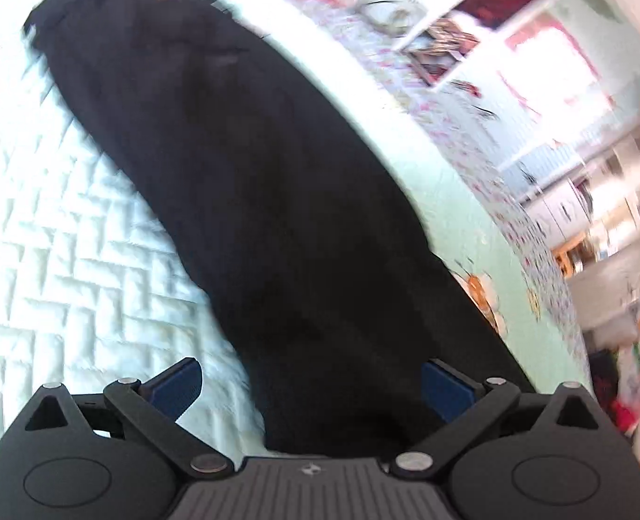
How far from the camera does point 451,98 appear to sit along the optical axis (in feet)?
6.49

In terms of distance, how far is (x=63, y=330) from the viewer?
0.384 feet

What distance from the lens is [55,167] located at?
0.475ft

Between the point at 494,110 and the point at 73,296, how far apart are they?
2378mm

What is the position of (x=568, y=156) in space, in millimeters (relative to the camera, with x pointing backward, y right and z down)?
(-1816, 1674, -717)

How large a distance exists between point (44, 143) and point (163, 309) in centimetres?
12.4

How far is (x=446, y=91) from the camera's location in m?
1.97

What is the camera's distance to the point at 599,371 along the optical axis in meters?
1.39

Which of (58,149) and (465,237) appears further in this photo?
(465,237)

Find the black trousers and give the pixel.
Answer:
[242, 184]

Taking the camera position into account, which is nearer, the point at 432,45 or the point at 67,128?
the point at 67,128

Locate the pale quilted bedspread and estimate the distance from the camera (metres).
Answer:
[36, 249], 0.122 metres

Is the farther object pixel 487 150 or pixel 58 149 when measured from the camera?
pixel 487 150

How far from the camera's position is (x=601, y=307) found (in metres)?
2.07

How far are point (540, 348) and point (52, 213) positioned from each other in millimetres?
755

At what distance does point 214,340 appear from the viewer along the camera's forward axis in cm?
16.7

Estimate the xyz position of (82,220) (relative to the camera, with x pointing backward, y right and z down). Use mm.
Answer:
(-145, -120, -22)

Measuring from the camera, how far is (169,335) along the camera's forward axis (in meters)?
0.15

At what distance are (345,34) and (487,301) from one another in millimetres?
783
